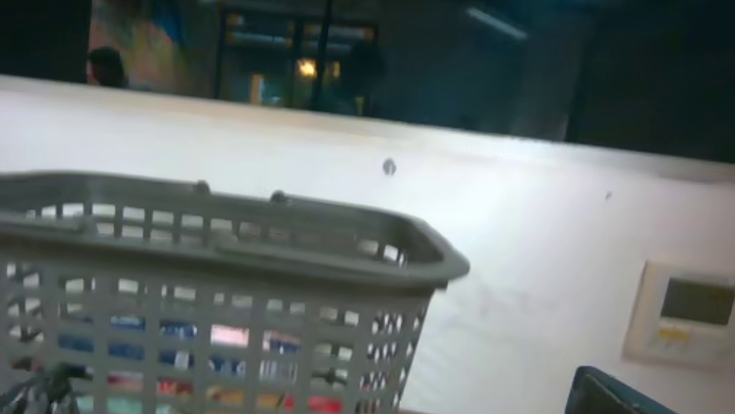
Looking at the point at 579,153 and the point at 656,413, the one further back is the point at 579,153.
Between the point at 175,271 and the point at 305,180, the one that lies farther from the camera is the point at 305,180.
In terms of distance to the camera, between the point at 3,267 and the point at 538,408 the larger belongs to the point at 538,408.
